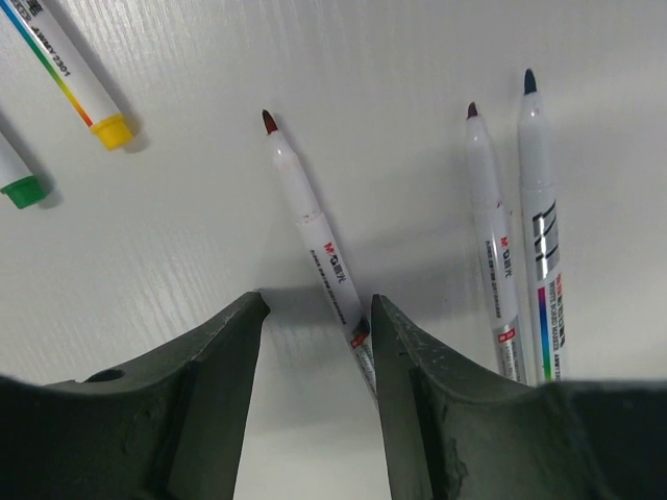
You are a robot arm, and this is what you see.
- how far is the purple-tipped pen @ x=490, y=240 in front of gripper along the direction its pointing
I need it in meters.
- It's 0.011 meters.
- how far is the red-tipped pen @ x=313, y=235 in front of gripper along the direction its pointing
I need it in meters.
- It's 0.012 meters.
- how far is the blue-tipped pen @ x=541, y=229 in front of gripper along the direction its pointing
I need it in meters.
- It's 0.012 meters.
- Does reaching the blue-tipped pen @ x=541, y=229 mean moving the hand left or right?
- Right.
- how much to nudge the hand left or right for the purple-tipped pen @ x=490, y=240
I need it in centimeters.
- For the purple-tipped pen @ x=490, y=240: 5.2 centimeters to the right.
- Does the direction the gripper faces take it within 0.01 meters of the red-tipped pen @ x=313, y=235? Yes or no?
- no
